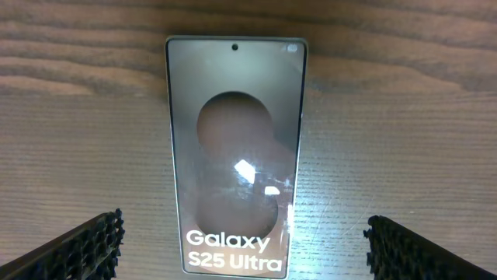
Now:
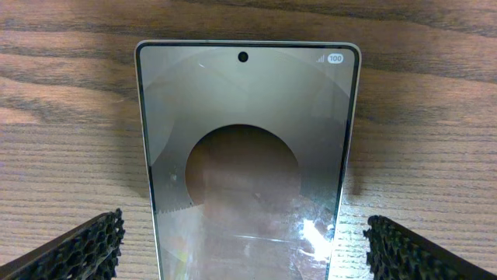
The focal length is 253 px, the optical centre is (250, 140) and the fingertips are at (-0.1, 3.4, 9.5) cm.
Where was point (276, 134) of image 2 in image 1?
[256, 97]
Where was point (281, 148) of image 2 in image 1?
[259, 107]
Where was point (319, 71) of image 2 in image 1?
[282, 57]
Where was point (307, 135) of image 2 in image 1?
[276, 98]
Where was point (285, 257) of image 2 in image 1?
[264, 184]
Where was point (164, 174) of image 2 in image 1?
[181, 128]
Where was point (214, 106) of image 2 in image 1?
[216, 79]
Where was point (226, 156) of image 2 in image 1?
[224, 113]
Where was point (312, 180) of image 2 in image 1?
[280, 129]
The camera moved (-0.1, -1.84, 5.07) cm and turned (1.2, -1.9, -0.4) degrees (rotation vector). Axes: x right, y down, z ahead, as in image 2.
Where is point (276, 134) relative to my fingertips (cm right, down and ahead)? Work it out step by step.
In image 1: (256, 97)
Lens distortion: small
With the camera's turn undone = (256, 97) rotated by (-1.2, 1.9, 0.4) degrees = (265, 102)
Disparity in y = 102 − 134 = -32 px
Pixels from centre = 102 − 140 = -38 px
Depth = (focal length × move down − pixels from centre × move ahead) ÷ disparity = (253 × (-1.84) − (-38) × 5.07) ÷ (-32) = (-465.52 − (-192.66)) ÷ (-32) = -272.86 ÷ (-32) = 8.5 cm
Right of the camera = (x − centre x) × depth ÷ focal length = (276 − 250) × 8.5 ÷ 253 = 0.9 cm
Down from the camera = (y − centre y) × depth ÷ focal length = (134 − 140) × 8.5 ÷ 253 = -0.2 cm
Offset = (right, down, depth) − fingertips = (0.9, -0.2, 8.5) − (-0.1, 3.4, 9.5) = (1.0, -3.6, -1.0) cm
Between the fingers? no
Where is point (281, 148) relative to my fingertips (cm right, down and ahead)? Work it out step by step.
In image 1: (259, 107)
Lens distortion: small
With the camera's turn undone = (259, 107) rotated by (-1.2, 1.9, 0.4) degrees = (268, 112)
Disparity in y = 112 − 148 = -36 px
Pixels from centre = 112 − 140 = -28 px
Depth = (focal length × move down − pixels from centre × move ahead) ÷ disparity = (253 × (-1.84) − (-28) × 5.07) ÷ (-36) = (-465.52 − (-141.96)) ÷ (-36) = -323.56 ÷ (-36) = 9.0 cm
Right of the camera = (x − centre x) × depth ÷ focal length = (281 − 250) × 9.0 ÷ 253 = 1.1 cm
Down from the camera = (y − centre y) × depth ÷ focal length = (148 − 140) × 9.0 ÷ 253 = 0.3 cm
Offset = (right, down, depth) − fingertips = (1.1, 0.3, 9.0) − (-0.1, 3.4, 9.5) = (1.2, -3.1, -0.5) cm
Between the fingers? no
